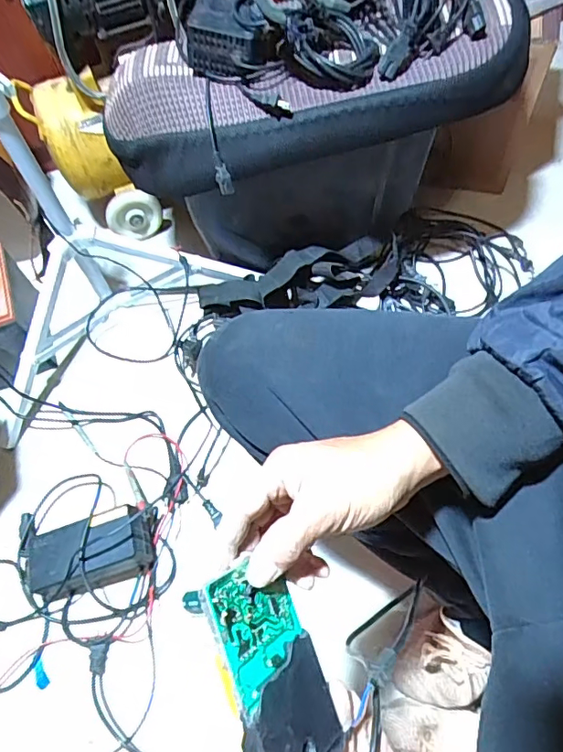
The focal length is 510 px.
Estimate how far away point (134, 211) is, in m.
1.031
